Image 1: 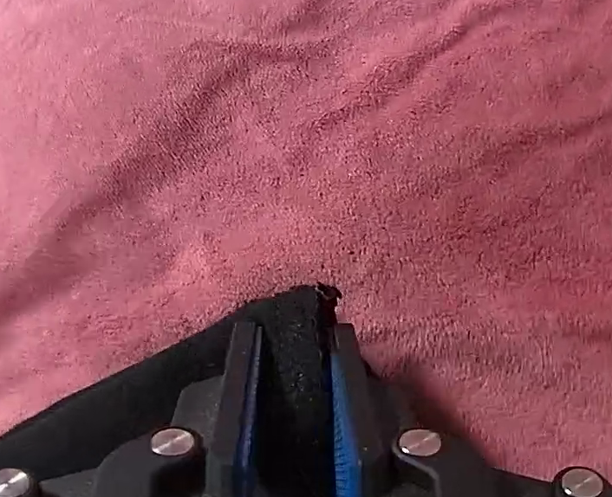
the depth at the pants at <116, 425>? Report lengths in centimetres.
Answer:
13.7
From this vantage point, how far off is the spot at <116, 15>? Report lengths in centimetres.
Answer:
21.6
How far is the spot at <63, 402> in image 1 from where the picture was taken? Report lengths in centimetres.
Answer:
14.4
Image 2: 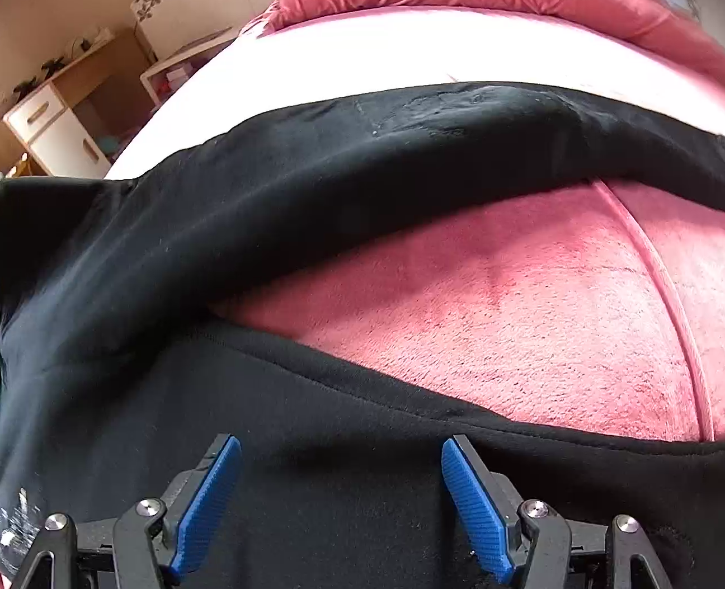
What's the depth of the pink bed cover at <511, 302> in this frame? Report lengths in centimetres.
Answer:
15.9
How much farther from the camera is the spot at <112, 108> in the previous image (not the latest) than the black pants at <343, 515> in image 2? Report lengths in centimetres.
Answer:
8.1
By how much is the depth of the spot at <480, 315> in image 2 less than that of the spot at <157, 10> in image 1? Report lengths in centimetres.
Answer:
5.4
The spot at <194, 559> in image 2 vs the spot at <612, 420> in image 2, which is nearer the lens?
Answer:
spot at <194, 559> in image 2
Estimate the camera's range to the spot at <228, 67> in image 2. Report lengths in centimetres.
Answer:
63.2
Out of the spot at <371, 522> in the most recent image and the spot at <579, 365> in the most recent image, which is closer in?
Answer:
spot at <371, 522> in the most recent image
